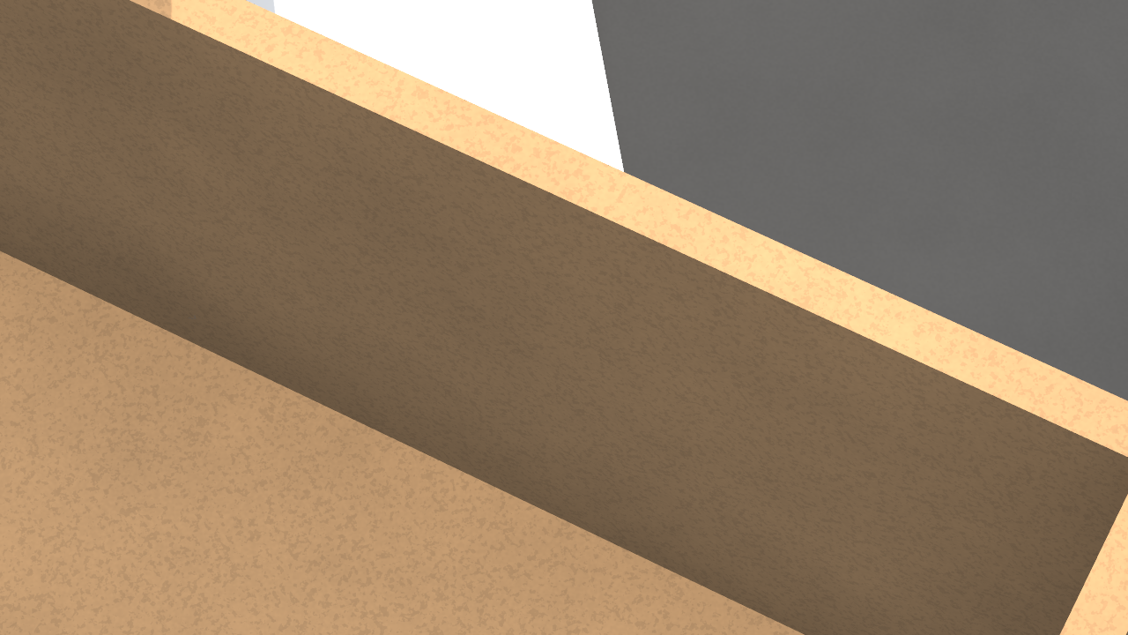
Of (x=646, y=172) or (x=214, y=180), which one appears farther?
(x=646, y=172)

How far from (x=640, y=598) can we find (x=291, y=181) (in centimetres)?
10.8

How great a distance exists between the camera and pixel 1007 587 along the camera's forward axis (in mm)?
579

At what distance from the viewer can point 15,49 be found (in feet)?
1.935

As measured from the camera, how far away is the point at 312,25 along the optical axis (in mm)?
694

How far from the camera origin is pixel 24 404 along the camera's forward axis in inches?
25.69

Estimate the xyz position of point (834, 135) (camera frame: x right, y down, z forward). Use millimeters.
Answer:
(52, -35, 686)

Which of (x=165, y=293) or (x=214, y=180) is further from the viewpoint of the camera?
(x=165, y=293)

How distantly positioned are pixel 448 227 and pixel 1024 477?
99mm

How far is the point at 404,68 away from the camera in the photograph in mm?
690

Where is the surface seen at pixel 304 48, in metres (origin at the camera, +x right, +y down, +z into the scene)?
(-0.040, -0.041, 0.551)

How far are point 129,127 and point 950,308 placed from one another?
0.165 metres

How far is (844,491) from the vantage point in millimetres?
578

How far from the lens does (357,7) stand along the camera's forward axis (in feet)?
2.282

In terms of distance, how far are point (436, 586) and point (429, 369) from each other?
44 mm

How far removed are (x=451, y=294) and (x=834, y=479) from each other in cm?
6.9

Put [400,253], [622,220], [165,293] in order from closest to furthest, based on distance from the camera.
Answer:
[622,220] < [400,253] < [165,293]

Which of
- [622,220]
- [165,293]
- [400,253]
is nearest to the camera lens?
[622,220]

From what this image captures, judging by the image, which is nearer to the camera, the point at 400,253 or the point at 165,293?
the point at 400,253

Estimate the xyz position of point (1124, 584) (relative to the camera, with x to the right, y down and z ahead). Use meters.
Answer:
(0.080, 0.038, 0.513)

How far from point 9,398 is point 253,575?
5.7 centimetres

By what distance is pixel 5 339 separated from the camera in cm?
65.8

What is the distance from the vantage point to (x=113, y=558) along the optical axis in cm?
63.9
